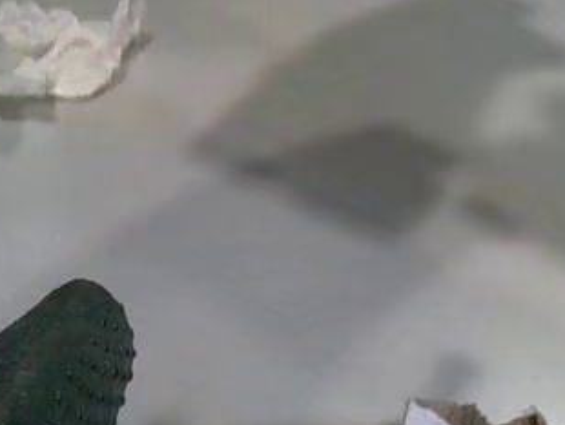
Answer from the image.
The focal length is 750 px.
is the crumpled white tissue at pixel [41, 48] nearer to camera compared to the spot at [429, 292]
no
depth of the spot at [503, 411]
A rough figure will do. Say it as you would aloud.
nine inches
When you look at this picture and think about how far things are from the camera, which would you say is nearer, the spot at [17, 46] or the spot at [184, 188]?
the spot at [184, 188]
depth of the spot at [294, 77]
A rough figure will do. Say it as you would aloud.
fifteen inches
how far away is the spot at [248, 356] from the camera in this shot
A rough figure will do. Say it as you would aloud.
nine inches
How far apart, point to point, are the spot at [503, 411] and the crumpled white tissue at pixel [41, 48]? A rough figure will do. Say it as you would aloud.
eleven inches
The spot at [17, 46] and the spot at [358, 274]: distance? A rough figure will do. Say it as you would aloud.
eight inches
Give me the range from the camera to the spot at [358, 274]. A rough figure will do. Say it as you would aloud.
ten inches
